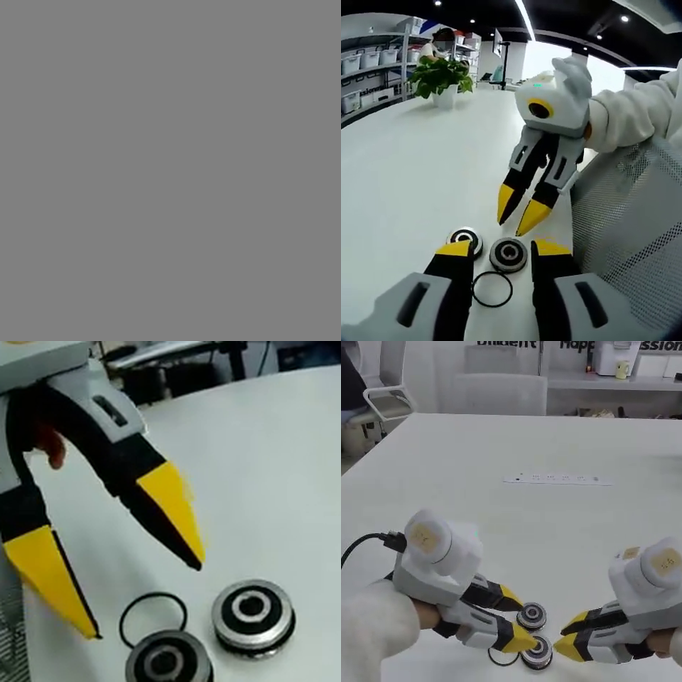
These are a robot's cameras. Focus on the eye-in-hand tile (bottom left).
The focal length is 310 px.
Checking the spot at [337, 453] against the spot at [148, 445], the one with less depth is the spot at [148, 445].
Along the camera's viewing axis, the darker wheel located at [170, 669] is 13cm out.
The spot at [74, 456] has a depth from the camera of 46cm.
